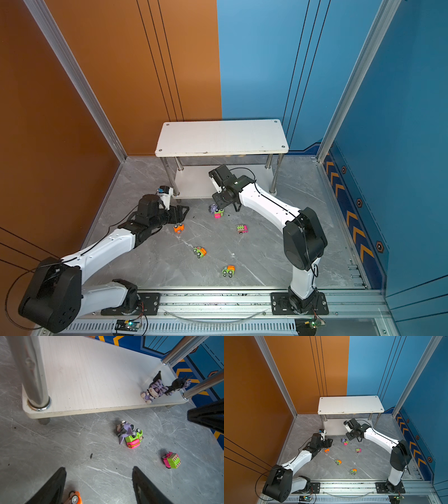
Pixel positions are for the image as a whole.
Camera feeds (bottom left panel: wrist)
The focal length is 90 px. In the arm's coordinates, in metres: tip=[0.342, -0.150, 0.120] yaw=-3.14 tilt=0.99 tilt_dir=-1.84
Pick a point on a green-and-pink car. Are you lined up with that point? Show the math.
Green-and-pink car: pixel (133, 440)
Spot straight below the gripper: (76, 471)
Gap right in the picture ≈ 0.132 m
Gap up in the picture ≈ 0.063 m
Picture right, in the arm's axes = (cos(yaw), sin(yaw)) = (cos(-3.14), sin(-3.14)) = (-1.000, -0.002)
Picture up, in the arm's axes = (-sin(yaw), cos(yaw)) = (0.002, -1.000)
Move = gap right · picture right + gap up · picture up = 0.132 · (-1.000, -0.002) + 0.063 · (0.002, -1.000) = (-0.132, -0.063) m
Goal = tip + move = (0.342, -0.150) + (-0.132, -0.063) = (0.210, -0.213) m
Distance to move = √((-0.132)² + (-0.063)²) = 0.146 m
Lined up (within 0.02 m)? 0.146 ≥ 0.02, so no
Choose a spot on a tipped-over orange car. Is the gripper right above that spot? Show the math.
Tipped-over orange car: pixel (74, 497)
Spot straight below the gripper: (76, 471)
Gap right in the picture ≈ -0.004 m
Gap up in the picture ≈ -0.033 m
Picture right, in the arm's axes = (cos(yaw), sin(yaw)) = (cos(-3.14), sin(-3.14)) = (-1.000, -0.002)
Picture up, in the arm's axes = (-sin(yaw), cos(yaw)) = (0.002, -1.000)
Move = gap right · picture right + gap up · picture up = -0.004 · (-1.000, -0.002) + (-0.033) · (0.002, -1.000) = (0.004, 0.033) m
Goal = tip + move = (0.342, -0.150) + (0.004, 0.033) = (0.346, -0.117) m
Distance to move = √(0.004² + 0.033²) = 0.033 m
Lined up (within 0.02 m)? 0.033 ≥ 0.02, so no
